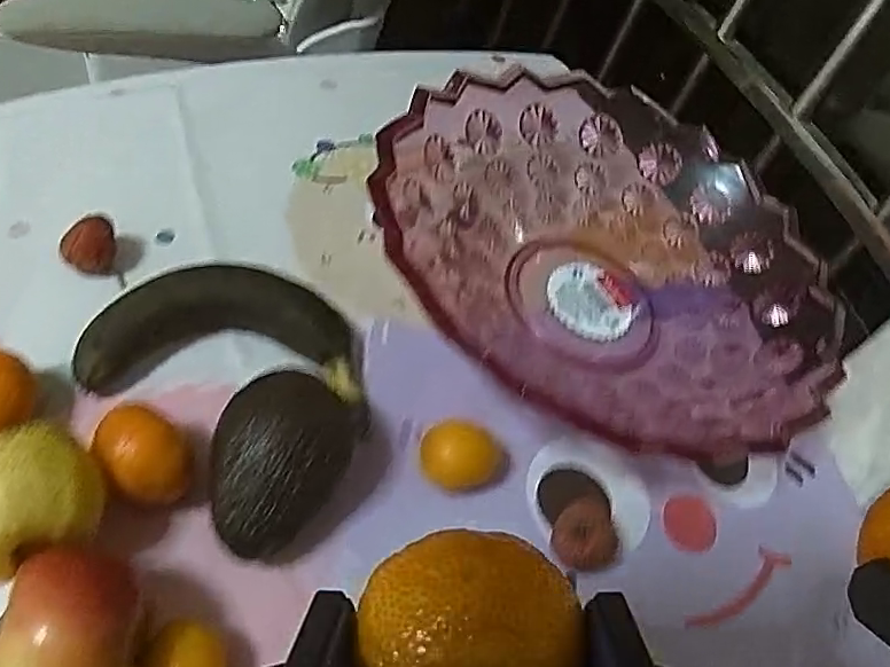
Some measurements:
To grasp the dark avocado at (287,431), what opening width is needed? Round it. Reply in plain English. I'd estimate 0.05 meters.
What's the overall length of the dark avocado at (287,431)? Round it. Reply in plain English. Around 0.08 meters long.
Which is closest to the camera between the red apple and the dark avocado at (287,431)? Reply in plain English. The red apple, I think.
